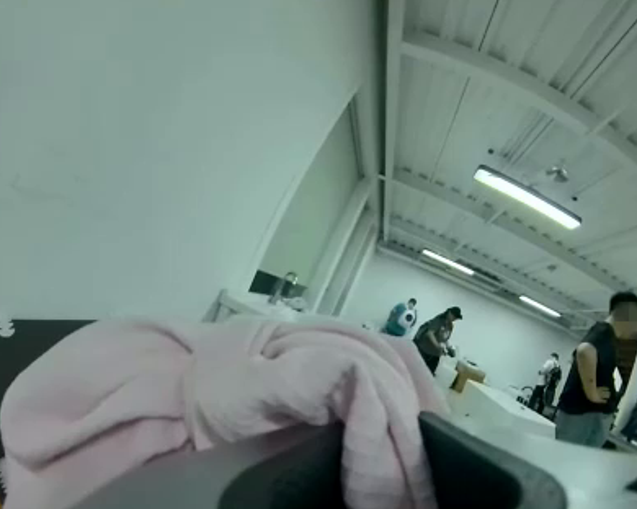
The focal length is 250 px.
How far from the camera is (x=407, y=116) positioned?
87.76 inches

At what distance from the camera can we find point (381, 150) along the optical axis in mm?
2772

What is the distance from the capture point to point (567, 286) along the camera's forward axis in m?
2.85

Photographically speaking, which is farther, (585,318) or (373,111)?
(585,318)

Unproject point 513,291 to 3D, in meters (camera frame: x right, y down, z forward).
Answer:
(3.509, 0.583, 3.529)

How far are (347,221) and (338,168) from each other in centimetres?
75.1

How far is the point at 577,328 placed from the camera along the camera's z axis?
297.0cm

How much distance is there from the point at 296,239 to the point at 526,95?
80.77 inches

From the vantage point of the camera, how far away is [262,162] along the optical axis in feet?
3.94

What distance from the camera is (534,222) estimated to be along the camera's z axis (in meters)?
2.33

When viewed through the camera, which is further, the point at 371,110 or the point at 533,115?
the point at 371,110

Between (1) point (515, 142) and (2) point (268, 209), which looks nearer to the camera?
(2) point (268, 209)

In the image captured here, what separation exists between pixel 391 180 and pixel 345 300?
80.10 inches

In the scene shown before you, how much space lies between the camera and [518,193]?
5.672ft

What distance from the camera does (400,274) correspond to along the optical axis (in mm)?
4198

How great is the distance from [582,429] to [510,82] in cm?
215.7

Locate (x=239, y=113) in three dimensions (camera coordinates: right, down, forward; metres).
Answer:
(-0.329, -0.553, 0.957)
